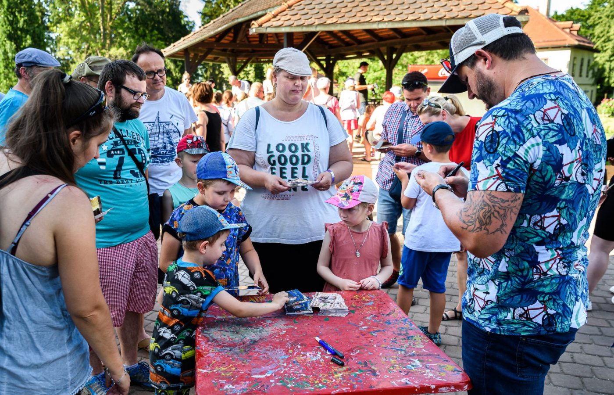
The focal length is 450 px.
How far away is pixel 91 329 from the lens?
5.23ft

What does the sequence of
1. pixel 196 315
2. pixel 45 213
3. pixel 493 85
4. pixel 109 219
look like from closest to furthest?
pixel 45 213 < pixel 493 85 < pixel 196 315 < pixel 109 219

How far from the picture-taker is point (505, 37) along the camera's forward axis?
159 cm

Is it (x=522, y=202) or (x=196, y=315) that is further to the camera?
(x=196, y=315)

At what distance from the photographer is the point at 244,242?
285 centimetres

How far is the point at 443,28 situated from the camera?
10570 mm

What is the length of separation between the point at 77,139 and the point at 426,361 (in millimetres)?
1509

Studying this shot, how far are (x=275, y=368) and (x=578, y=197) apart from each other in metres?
1.23

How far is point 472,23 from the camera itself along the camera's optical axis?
1665 mm

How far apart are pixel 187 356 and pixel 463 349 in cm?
125

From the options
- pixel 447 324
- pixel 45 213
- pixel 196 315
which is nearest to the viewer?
pixel 45 213

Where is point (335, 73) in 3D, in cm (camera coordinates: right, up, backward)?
(196, 845, -3083)

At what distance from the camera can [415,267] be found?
3512 mm

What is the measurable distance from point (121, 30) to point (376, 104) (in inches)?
1261

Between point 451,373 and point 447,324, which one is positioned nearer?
point 451,373

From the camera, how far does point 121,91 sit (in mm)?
2754

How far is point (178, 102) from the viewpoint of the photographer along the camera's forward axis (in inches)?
156

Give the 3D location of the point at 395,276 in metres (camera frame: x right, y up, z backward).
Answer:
(0.95, -0.84, -4.84)

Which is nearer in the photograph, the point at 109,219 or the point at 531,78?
the point at 531,78

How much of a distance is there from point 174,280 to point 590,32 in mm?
56705

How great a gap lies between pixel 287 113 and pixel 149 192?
4.41 ft

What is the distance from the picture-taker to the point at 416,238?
136 inches

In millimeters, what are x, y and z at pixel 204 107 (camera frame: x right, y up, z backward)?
(-1459, 1273, -6414)
